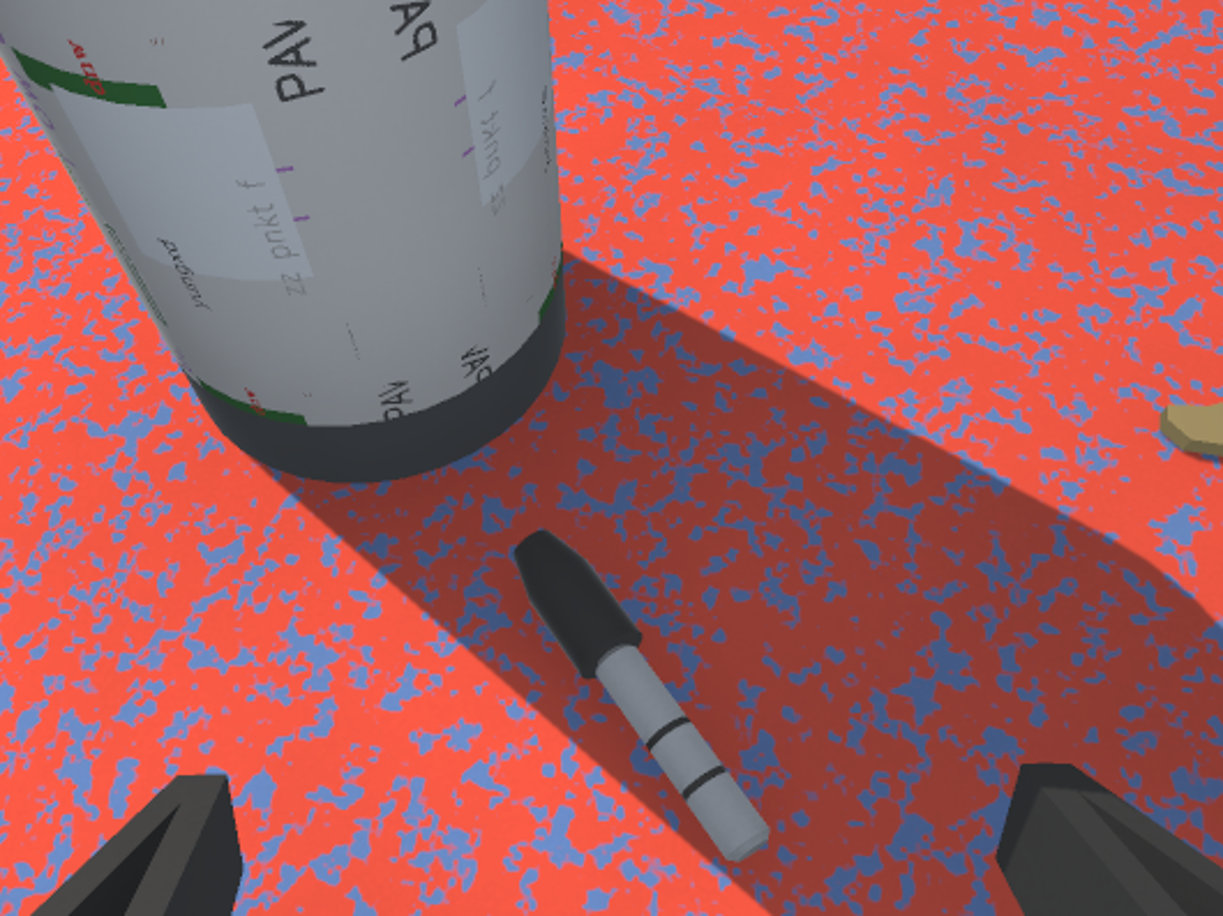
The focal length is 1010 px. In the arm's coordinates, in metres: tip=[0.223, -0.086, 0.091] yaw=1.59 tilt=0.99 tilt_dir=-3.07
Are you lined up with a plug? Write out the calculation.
Plug: at (635, 686)
Where the gripper would land if lowered straight down: (621, 886)
Gap right in the image ≈ 0.003 m
Gap up in the image ≈ 0.023 m
Image right, in the arm's axes = (cos(yaw), sin(yaw)) = (cos(1.59), sin(1.59)) = (-0.019, 1.000)
Image up, in the arm's axes = (-sin(yaw), cos(yaw)) = (-1.000, -0.019)
Move = gap right × image right + gap up × image up = 0.003 × (-0.019, 1.000) + 0.023 × (-1.000, -0.019) = (-0.023, 0.003) m
Target = tip + move = (0.223, -0.086) + (-0.023, 0.003) = (0.200, -0.083) m
Length of the move = √((-0.023)² + 0.003²) = 0.023 m
Lined up (within 0.02 m)? 0.023 ≥ 0.02, so no
